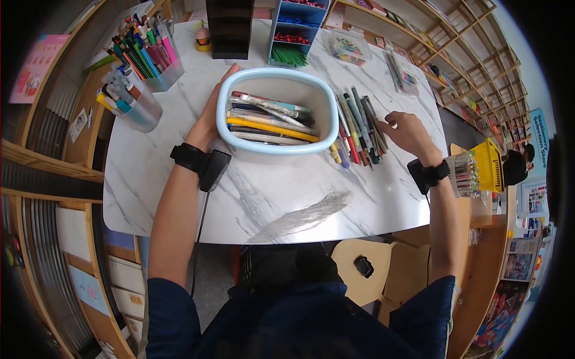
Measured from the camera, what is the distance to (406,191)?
1.260 feet

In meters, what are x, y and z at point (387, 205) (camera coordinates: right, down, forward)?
(0.245, 0.057, 0.373)

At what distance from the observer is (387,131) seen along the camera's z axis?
1.074 feet

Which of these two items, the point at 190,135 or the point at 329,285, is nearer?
the point at 190,135

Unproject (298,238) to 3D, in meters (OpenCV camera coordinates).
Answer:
(0.032, 0.106, 0.330)

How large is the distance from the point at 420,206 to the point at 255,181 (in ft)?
1.42

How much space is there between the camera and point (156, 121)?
11.49 inches

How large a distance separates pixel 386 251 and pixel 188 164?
800 millimetres

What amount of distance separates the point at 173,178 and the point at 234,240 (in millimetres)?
150

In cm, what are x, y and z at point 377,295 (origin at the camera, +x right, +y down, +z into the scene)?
(44.1, 52.3, 64.4)

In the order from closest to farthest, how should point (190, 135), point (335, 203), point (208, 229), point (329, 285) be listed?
point (190, 135) → point (208, 229) → point (335, 203) → point (329, 285)

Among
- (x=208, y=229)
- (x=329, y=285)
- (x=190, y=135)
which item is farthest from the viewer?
(x=329, y=285)

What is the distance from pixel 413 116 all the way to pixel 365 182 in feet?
0.58

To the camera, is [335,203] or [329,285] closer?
[335,203]

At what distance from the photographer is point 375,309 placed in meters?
1.07

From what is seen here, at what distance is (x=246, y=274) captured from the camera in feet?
1.42

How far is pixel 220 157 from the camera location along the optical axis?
0.28 meters

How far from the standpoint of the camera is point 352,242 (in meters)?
0.65

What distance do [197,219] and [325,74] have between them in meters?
0.42

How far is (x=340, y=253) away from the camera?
2.099ft

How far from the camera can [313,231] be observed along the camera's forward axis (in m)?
0.34

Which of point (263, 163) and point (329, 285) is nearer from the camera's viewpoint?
point (263, 163)

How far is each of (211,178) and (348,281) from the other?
0.65m
